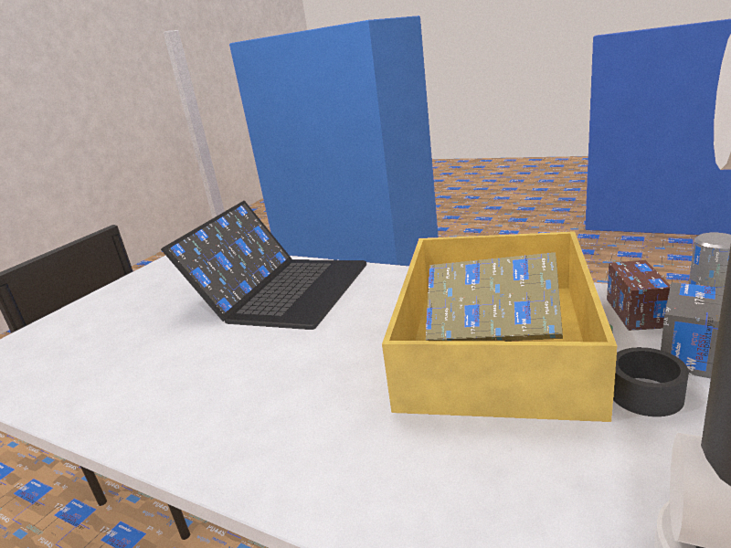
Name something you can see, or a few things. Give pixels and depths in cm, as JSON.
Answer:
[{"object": "book", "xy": [494, 300], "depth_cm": 76.3}, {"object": "box", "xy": [637, 294], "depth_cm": 85.3}, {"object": "laptop", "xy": [258, 273], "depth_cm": 124.0}]

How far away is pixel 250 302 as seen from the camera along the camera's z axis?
1152 mm

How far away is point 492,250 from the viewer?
1041 mm

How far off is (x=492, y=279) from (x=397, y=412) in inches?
9.56

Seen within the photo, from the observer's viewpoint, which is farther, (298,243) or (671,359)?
(298,243)

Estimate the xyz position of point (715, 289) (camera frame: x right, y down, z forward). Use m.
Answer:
(0.525, 0.024, 0.782)

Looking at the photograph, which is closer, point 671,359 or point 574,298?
point 671,359

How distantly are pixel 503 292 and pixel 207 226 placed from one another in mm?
719

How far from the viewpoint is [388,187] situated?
2.038 meters

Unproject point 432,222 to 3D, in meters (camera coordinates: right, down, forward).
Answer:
(0.318, -0.245, 2.467)

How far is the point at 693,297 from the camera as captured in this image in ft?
2.532

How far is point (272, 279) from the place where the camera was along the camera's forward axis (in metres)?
1.259

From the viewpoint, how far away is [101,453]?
776 millimetres

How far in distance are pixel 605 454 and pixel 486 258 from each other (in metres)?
0.481

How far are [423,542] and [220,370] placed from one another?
20.02 inches

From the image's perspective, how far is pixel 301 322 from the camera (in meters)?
1.038

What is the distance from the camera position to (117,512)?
67.21 inches

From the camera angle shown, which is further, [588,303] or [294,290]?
[294,290]
